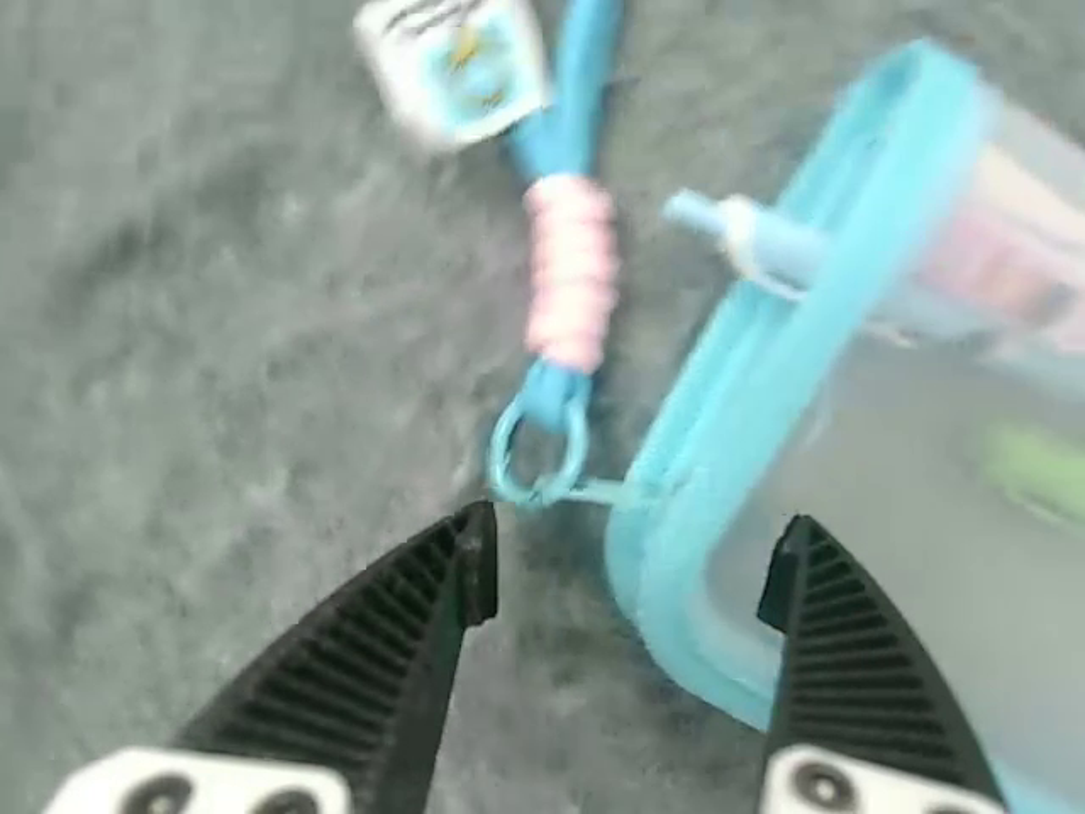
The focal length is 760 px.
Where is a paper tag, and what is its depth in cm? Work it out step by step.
Pixel: (458, 66)
Opposite edges: (375, 75), (546, 75)
Span in the image = 546 - 375 = 171 px
True span ~ 3.3 cm
Depth = focal length * true span / span in the image = 760 * 3.3 / 171 = 14.7 cm
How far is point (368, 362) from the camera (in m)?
0.145
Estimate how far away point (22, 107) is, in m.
0.137
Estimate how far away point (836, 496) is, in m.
0.162
